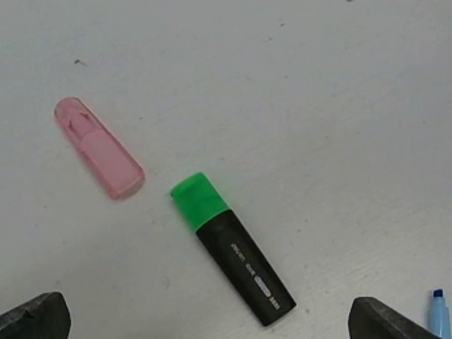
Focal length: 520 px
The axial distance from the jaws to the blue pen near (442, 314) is 3.2 inches.
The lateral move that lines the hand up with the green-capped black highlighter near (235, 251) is 0.4 inches right.
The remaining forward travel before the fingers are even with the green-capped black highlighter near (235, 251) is 4.6 inches.
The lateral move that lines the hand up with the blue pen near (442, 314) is 5.3 inches right.
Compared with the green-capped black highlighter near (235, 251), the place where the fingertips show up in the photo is lower.
